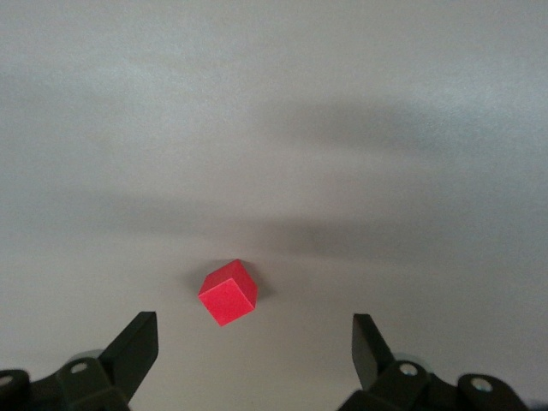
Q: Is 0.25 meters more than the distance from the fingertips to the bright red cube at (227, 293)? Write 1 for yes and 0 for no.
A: 1
